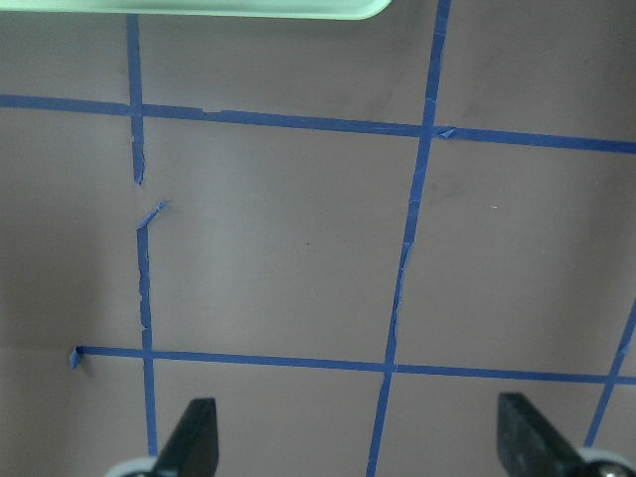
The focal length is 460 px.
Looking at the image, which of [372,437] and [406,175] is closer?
[406,175]

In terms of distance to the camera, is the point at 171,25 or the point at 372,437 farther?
the point at 372,437

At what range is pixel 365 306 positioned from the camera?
1.465ft

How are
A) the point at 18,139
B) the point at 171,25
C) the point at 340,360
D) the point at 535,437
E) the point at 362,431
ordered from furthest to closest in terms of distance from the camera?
1. the point at 362,431
2. the point at 340,360
3. the point at 18,139
4. the point at 171,25
5. the point at 535,437

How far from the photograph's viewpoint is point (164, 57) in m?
0.37

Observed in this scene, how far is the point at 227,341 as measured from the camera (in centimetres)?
45.6

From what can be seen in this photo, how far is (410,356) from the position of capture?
0.47 m

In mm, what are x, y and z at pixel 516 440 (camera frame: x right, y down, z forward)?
(56, 57, 131)

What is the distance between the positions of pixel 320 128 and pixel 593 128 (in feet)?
0.77

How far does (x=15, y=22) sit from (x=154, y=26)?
10.7cm

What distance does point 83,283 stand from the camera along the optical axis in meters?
0.43

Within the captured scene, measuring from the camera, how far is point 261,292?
43.9 cm

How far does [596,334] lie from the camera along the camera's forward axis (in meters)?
0.46

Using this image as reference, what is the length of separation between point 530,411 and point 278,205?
30.6 cm

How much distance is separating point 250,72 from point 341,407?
1.122 ft

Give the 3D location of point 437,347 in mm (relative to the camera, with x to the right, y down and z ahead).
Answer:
(119, 108, 463)

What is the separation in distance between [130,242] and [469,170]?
0.31 metres

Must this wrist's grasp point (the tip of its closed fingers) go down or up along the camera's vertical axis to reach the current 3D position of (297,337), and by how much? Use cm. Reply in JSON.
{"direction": "down", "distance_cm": 3.8}

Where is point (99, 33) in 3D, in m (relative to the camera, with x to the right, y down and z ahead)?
(-0.172, -0.162, 0.359)

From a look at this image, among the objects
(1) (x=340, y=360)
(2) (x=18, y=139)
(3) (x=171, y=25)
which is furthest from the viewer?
(1) (x=340, y=360)

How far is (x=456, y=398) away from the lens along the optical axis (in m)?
0.49

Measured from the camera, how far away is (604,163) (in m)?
0.40

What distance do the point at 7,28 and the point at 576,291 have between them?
544mm

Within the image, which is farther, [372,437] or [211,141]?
[372,437]

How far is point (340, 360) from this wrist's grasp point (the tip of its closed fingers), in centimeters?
31.2

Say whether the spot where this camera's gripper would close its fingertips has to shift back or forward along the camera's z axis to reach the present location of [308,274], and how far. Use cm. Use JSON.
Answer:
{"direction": "forward", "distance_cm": 27.3}

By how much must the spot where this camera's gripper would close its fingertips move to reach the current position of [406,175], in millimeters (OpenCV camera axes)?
(64, -114, 243)
